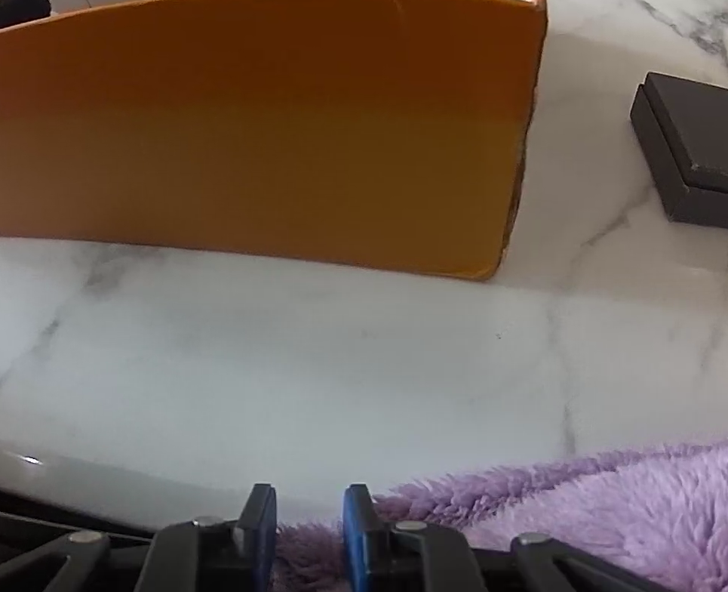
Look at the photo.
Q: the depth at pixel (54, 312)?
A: About 0.215 m.
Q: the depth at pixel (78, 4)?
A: About 0.335 m.
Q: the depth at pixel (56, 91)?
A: About 0.159 m.
